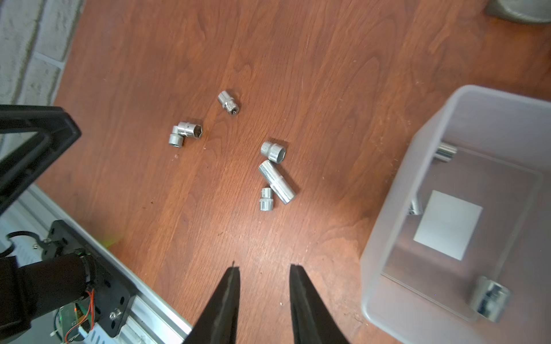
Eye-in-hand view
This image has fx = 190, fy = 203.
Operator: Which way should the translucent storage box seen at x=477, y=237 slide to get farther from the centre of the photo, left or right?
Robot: right
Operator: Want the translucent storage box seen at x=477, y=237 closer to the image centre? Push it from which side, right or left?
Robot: right
